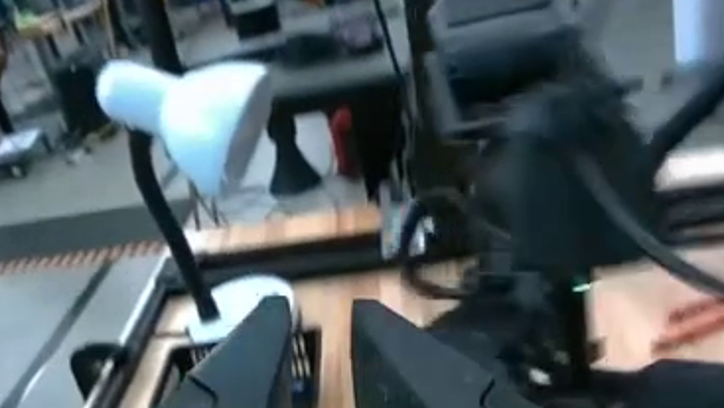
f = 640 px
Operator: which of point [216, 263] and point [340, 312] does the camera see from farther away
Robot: point [216, 263]
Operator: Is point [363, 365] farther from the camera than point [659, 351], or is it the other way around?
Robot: point [659, 351]
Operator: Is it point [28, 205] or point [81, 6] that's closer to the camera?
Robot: point [28, 205]
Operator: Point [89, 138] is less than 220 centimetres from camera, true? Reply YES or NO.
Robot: NO
